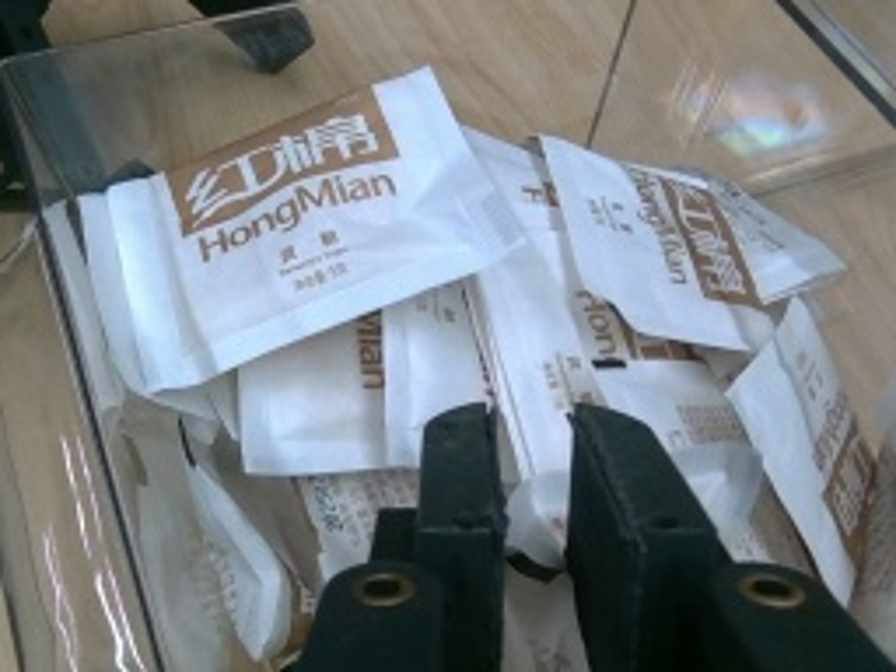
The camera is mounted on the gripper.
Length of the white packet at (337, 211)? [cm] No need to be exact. ~7 centimeters
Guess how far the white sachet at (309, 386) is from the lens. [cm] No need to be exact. ~13 centimeters
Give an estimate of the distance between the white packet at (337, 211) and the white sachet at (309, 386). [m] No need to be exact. ~0.03 meters
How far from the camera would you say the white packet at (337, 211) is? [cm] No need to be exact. ~13 centimeters
